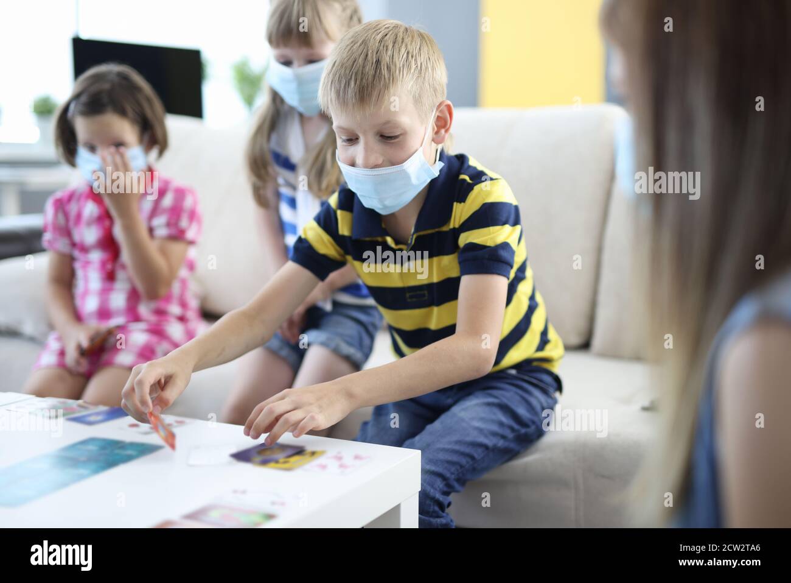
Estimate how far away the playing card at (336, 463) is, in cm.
83.8
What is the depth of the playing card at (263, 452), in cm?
87.6
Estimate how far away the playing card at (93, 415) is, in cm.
105.4
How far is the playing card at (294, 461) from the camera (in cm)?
84.9
